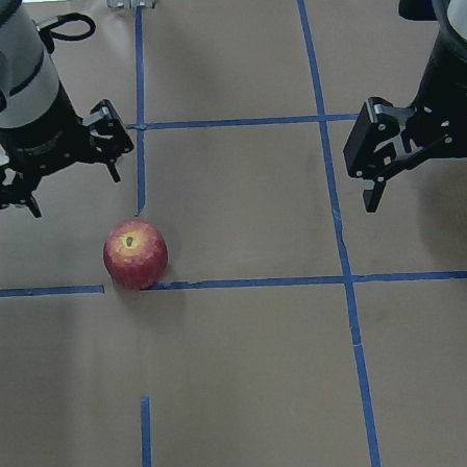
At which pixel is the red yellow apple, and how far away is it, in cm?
(134, 250), 83.0 cm
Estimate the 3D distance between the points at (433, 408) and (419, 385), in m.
0.029
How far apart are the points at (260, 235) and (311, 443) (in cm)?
26.3
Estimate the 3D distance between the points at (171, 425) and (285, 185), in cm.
34.9
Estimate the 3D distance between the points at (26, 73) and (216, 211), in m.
0.412
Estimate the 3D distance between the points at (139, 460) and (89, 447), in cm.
5.7
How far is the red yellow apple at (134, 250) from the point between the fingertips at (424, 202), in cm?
32.8
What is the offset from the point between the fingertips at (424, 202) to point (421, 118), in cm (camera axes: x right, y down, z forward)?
-3.8, -4.9, -8.6
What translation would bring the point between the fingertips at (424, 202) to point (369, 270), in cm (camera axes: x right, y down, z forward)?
4.3, 4.6, 26.6
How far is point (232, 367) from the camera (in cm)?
83.5
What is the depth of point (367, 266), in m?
0.875
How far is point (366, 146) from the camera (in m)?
0.541
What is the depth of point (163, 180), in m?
0.946
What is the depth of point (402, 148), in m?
0.554
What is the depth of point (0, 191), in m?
0.714
